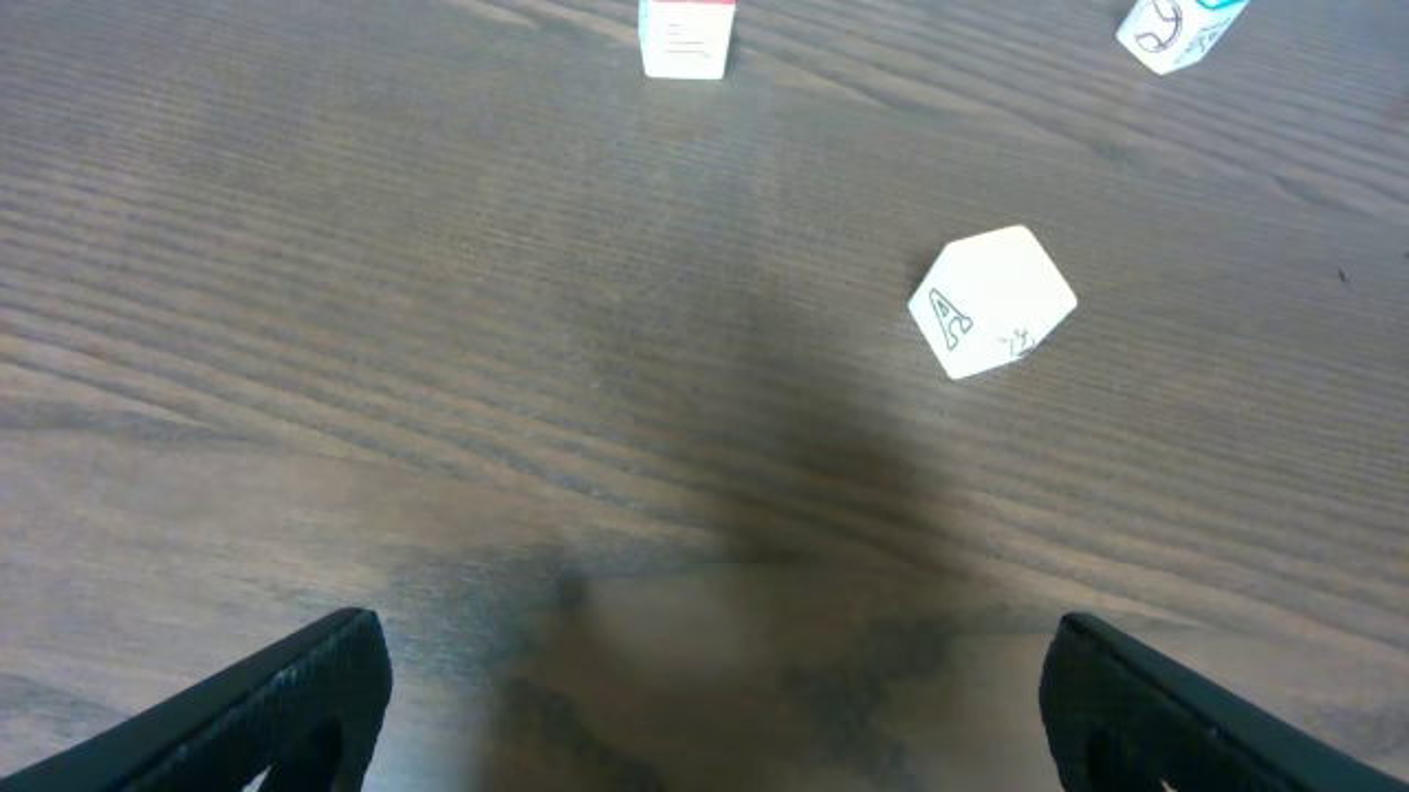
Could you tell me the width of the block @ (996, 298) in inches? Reply in plain English.
Answer:
A grasp on the block @ (996, 298) requires a jaw opening of about 1.6in.
What is the distance between the block @ (996, 298) and the cube @ (683, 53), measured point to point in inches? Reply in plain English.
Answer:
In the real scene, the block @ (996, 298) and the cube @ (683, 53) are separated by 5.7in, point to point.
Depth of the block @ (996, 298) from the viewer in inches? Reply in plain English.
Answer:
From where the picture was taken, the block @ (996, 298) is about 7.7in away.
